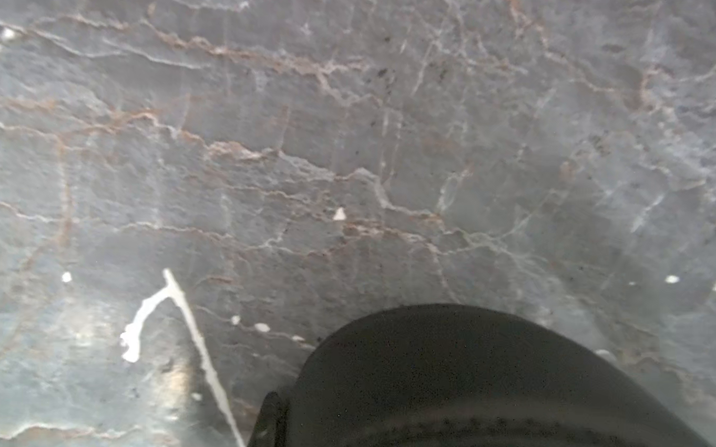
**Question:** Give the depth of pixel (638, 12) relative to the camera. No need to be exact.
**Answer:** 0.09 m.

**Question:** Camera-wise, pixel (154, 139) or pixel (574, 299), which is closer?
**Answer:** Pixel (154, 139).

**Question:** Pixel (478, 17) is how far from the camera? No need to be exact.
**Answer:** 0.08 m.

**Question:** Estimate the distance between the camera and pixel (27, 396). No need to be exact.
**Answer:** 0.07 m.

**Question:** What's the distance between pixel (478, 17) and pixel (374, 299)? No need to be exact.
**Answer:** 0.06 m.

**Question:** From the viewpoint of this shot, is pixel (606, 159) under 0.2 m away? Yes or no?
**Answer:** Yes.

